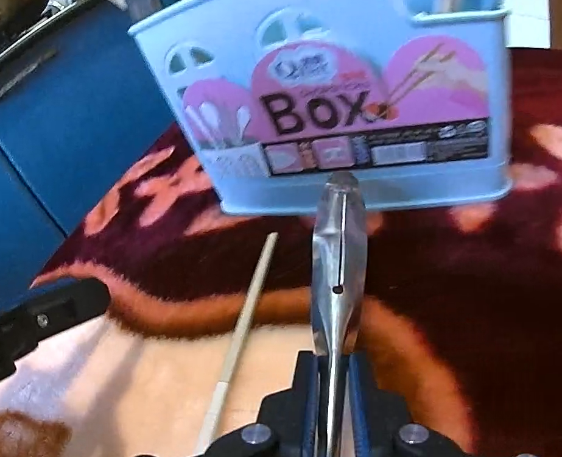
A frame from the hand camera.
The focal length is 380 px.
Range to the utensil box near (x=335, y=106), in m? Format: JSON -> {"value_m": 0.173}
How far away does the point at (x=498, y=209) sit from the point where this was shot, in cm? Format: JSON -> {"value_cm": 17.5}
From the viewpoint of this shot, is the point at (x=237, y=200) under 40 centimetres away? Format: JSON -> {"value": true}
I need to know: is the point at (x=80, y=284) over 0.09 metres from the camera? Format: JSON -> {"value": true}
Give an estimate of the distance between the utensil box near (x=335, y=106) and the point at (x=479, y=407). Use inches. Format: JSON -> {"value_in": 5.7}
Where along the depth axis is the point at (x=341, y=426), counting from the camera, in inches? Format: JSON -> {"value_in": 4.0}
